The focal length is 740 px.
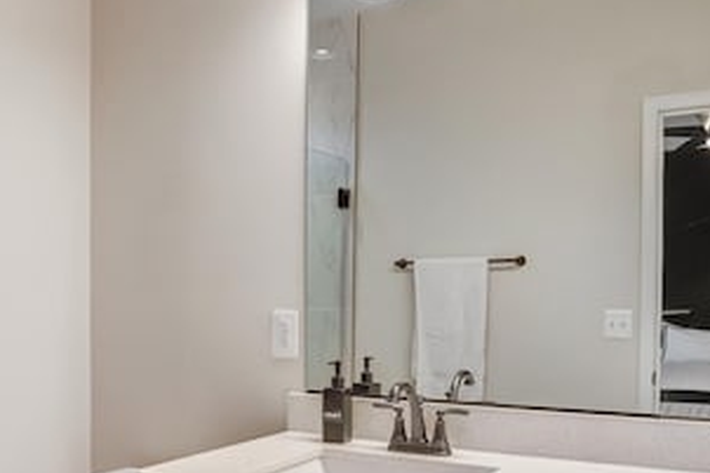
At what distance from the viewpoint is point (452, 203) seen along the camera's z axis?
185 cm

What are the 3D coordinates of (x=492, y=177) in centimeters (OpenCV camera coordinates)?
(33, -13, 180)

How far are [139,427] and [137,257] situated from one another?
1.70ft

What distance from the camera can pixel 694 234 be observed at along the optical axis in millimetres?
1582

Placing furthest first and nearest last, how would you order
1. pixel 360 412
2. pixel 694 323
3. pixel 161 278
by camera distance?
pixel 161 278 > pixel 360 412 > pixel 694 323

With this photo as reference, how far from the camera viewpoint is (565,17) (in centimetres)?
175

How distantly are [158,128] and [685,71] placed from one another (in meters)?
1.44

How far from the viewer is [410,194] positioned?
1903 mm

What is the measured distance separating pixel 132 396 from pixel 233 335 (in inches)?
17.3

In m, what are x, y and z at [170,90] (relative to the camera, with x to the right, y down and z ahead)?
(-0.55, -0.42, 2.25)

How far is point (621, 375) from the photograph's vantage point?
1602mm

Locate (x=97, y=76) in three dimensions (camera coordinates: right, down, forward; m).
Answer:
(-0.82, -0.50, 2.41)

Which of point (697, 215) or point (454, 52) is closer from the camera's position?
point (697, 215)

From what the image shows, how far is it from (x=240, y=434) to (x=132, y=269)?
624 millimetres

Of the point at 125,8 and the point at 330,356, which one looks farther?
the point at 125,8

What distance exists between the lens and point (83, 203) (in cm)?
237

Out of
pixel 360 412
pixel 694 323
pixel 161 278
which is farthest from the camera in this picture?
pixel 161 278

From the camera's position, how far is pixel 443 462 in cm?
158

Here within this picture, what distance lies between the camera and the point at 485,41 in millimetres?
1842

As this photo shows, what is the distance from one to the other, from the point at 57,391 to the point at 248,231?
792mm

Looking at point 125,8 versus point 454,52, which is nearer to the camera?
point 454,52

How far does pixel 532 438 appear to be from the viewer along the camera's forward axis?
5.42 feet

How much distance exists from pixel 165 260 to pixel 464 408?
39.8 inches
